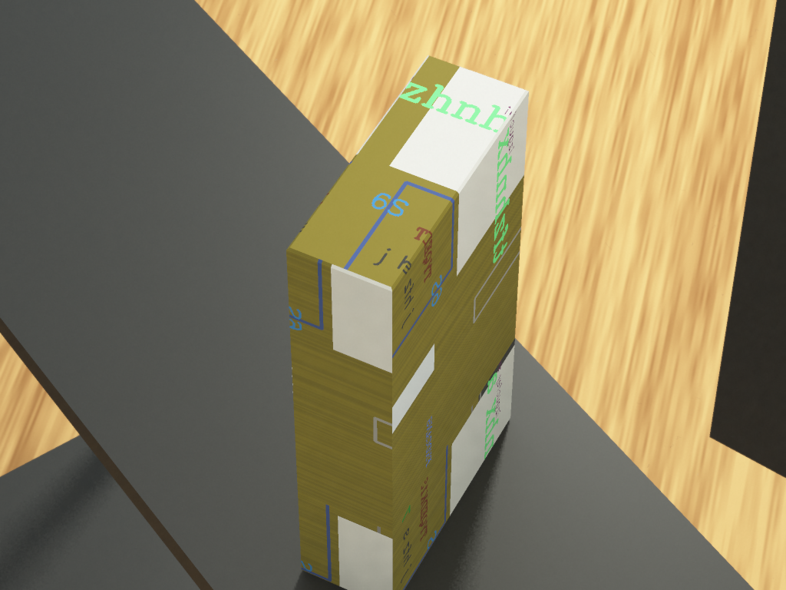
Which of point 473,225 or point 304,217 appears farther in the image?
point 304,217

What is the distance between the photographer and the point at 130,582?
1.256 meters

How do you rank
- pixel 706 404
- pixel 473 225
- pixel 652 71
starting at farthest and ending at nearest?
pixel 652 71 > pixel 706 404 > pixel 473 225

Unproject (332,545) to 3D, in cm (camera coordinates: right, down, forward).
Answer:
(-2.0, 8.5, 86.5)

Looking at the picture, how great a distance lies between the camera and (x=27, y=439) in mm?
1329

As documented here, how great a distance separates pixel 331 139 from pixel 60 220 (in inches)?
19.24

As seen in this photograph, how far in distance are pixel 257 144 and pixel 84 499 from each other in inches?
12.96

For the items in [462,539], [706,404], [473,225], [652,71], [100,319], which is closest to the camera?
[473,225]

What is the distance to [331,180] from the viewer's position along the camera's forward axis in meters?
1.009

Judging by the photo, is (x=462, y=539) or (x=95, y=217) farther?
(x=95, y=217)

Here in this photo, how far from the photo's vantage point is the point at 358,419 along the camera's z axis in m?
0.805

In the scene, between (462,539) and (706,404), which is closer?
(462,539)

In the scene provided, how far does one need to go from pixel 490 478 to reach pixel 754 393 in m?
0.279

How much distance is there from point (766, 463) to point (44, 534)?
0.361m

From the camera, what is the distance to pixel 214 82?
1.044 meters

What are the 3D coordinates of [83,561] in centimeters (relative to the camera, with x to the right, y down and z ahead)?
(-15.3, 13.2, 126.4)

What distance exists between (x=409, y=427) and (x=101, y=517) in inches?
19.46

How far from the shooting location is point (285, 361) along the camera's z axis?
0.948 m

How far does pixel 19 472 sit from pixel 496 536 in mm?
462

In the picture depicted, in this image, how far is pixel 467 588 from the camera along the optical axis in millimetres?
882

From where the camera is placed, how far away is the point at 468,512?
2.964ft

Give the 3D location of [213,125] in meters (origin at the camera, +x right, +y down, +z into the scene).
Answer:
(-0.073, -0.068, 1.028)

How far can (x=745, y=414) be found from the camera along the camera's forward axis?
1.173 metres
